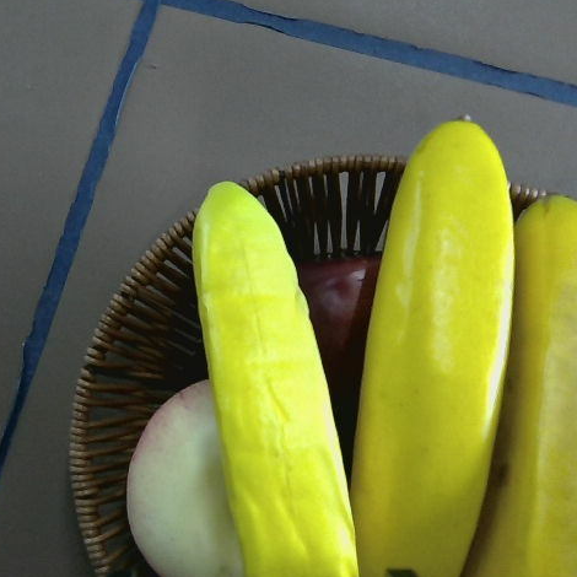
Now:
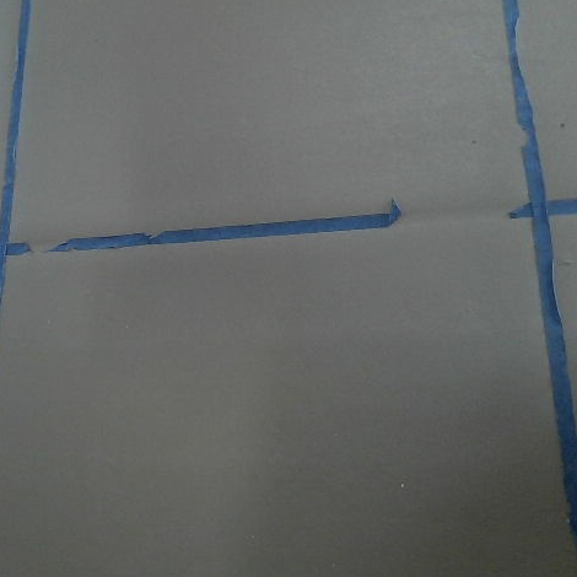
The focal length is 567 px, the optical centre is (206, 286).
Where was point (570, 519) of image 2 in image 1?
[25, 343]
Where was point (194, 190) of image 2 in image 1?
out of view
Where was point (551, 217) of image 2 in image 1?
[161, 7]
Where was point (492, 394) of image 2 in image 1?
[10, 190]
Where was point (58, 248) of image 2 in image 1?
out of view
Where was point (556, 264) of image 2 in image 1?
[141, 64]
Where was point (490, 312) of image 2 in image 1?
[48, 97]
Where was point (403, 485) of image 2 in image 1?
out of view
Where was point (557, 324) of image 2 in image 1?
[110, 133]
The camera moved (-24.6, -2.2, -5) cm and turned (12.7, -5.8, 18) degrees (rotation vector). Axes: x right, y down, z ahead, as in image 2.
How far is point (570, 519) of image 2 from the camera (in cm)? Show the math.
Same point in image 1: (25, 343)
Lens distortion: small
With the camera's turn undone = (25, 343) rotated by (-12.7, 5.8, -18) degrees = (124, 517)
Disparity in x = 124 - 570 = -446 px
Pixels from centre = 124 - 206 = -82 px
Depth = (focal length * move right - pixels from centre * move ahead) / disparity = (567 * (-24.6) - (-82) * (-5)) / (-446) = (-13948.2 - 410) / (-446) = -14358.2 / (-446) = 32.2 cm
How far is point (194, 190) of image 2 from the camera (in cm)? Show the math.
Same point in image 1: out of view, so can't triangulate
Estimated depth: about 43.4 cm
